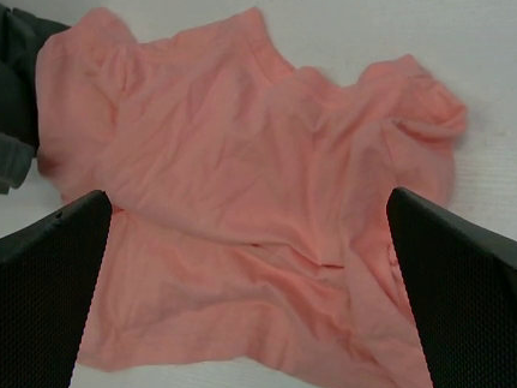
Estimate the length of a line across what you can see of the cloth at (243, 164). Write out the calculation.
Actual size ≈ 30.8 cm
Edge pixels: (224, 358), (259, 13)
Apparent size = √((259 − 224)² + (358 − 13)²) = 347 px
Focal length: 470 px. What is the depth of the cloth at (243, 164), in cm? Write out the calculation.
Depth = focal length × actual size ÷ apparent size = 470 × 30.8 ÷ 347 = 41.7 cm
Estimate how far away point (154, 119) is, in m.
0.416
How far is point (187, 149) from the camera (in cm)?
40.4
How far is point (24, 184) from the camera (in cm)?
52.6
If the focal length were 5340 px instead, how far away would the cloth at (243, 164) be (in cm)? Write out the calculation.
Depth = focal length × actual size ÷ apparent size = 5340 × 30.8 ÷ 347 = 474.0 cm
